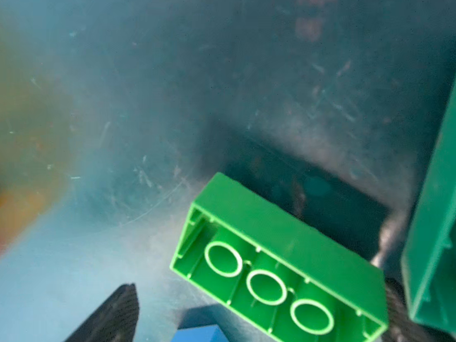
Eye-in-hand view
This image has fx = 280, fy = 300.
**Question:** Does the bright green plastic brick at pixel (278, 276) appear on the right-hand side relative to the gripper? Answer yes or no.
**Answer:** Yes

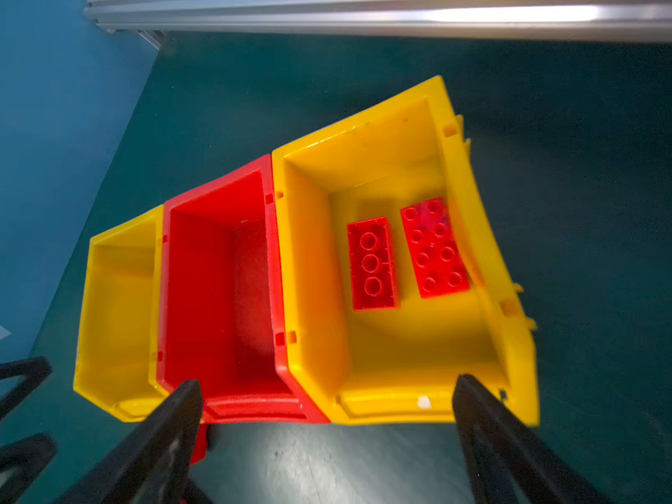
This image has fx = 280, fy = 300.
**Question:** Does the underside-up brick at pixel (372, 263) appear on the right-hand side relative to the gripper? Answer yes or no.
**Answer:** Yes

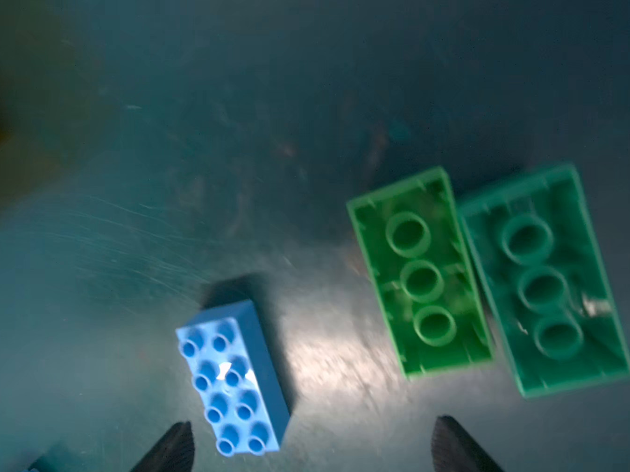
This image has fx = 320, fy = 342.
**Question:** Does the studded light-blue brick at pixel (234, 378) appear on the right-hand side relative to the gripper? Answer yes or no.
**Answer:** No

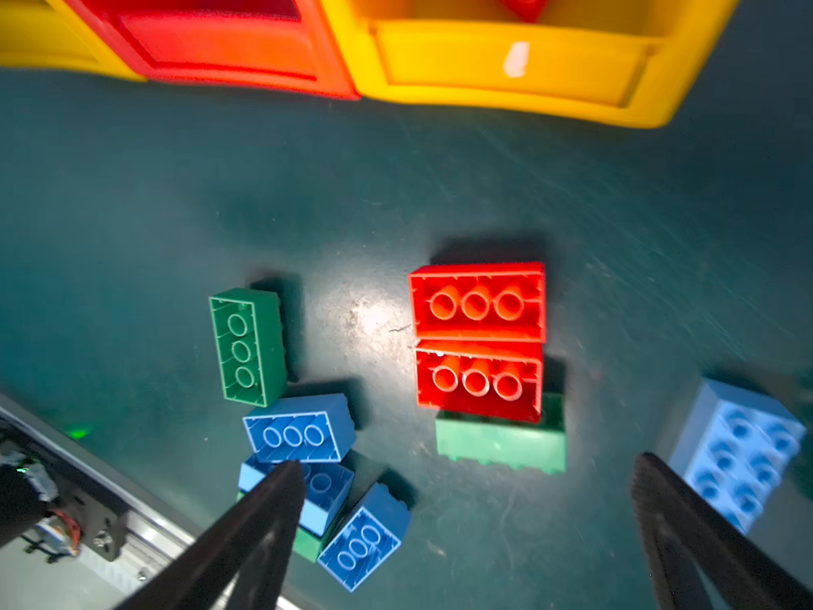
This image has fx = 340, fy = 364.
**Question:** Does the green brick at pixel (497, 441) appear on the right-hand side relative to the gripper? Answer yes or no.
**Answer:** Yes

